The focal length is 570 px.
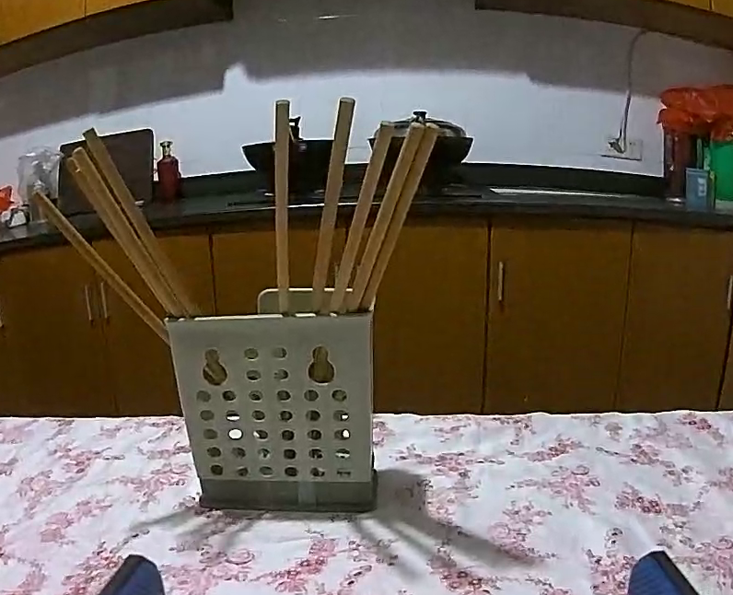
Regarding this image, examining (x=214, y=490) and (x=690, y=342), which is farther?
(x=690, y=342)

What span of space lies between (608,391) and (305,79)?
1.49 meters

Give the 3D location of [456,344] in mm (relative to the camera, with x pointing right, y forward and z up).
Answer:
(252, 1578, -131)

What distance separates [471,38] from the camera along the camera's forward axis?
75.52 inches

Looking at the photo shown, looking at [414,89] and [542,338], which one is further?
[414,89]

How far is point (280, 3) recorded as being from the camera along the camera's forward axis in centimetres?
192.0

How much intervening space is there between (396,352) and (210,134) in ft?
3.67

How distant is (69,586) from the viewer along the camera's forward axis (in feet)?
0.94

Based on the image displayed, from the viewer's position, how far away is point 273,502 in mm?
379

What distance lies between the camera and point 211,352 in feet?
1.16

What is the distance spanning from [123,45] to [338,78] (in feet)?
2.91

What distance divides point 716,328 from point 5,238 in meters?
2.34

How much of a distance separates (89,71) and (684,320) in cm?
235.0

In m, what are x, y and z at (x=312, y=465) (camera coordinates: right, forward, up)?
(-0.037, 0.370, -0.113)

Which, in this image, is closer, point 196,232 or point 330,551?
point 330,551

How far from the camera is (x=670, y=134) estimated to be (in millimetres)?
1851

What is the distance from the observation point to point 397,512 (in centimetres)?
37.1

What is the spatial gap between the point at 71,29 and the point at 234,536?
2003mm

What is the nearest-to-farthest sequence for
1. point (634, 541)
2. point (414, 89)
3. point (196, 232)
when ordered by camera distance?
point (634, 541), point (196, 232), point (414, 89)

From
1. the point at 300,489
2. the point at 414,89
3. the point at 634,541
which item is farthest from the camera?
the point at 414,89

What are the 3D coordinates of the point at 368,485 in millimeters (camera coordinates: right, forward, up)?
(1, 374, -129)

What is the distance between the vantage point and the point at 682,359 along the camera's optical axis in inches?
60.97

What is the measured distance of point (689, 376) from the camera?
155.8 centimetres
